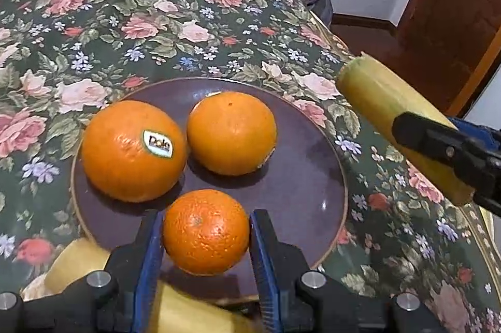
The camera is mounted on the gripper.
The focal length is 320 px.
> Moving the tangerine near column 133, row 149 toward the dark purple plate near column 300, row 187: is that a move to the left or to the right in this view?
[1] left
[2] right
2
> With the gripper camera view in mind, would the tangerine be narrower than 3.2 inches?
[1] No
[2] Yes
2
